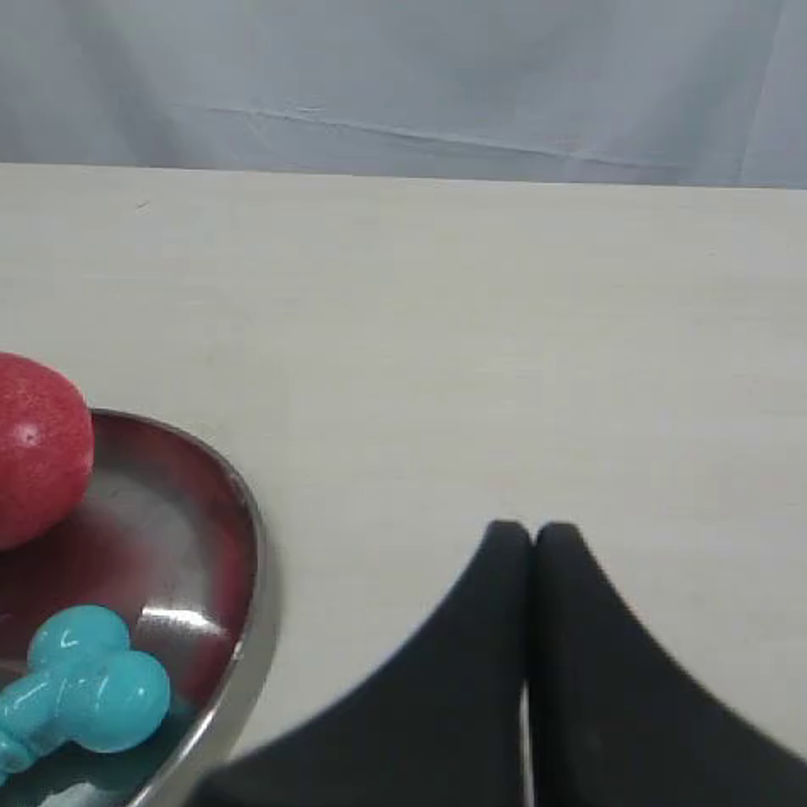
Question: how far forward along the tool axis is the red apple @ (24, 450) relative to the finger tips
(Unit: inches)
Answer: 7.7 in

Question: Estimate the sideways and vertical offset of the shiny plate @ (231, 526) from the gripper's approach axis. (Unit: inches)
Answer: left by 4.6 in; down by 4.3 in

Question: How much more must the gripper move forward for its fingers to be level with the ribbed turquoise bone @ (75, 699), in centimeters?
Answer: 11.9 cm

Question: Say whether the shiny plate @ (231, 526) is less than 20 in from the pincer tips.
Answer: yes

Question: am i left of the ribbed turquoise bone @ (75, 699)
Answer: no

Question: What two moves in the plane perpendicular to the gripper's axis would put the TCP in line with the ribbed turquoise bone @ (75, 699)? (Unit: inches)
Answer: left by 5.6 in; down by 4.7 in

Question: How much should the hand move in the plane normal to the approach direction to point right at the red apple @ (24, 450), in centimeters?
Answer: left by 18.7 cm; down by 6.7 cm

